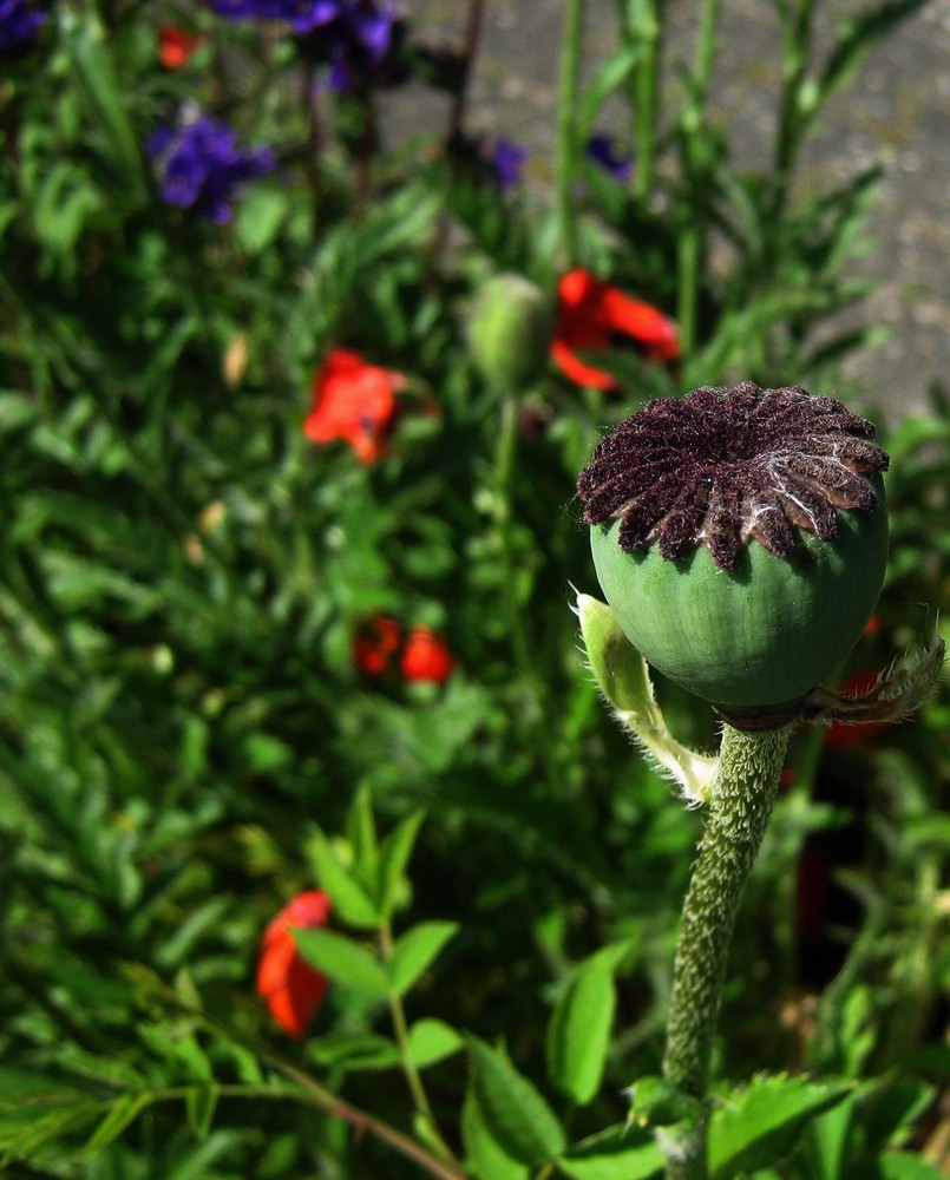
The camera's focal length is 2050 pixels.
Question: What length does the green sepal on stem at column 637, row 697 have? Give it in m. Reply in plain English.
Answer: It comes to about 0.027 meters.

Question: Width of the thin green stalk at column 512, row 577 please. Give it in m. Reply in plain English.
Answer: That'd be about 0.003 meters.

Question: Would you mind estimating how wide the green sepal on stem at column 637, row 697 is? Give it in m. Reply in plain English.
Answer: Around 0.005 meters across.

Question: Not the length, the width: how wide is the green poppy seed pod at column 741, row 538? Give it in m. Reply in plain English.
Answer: That'd be about 0.030 meters.

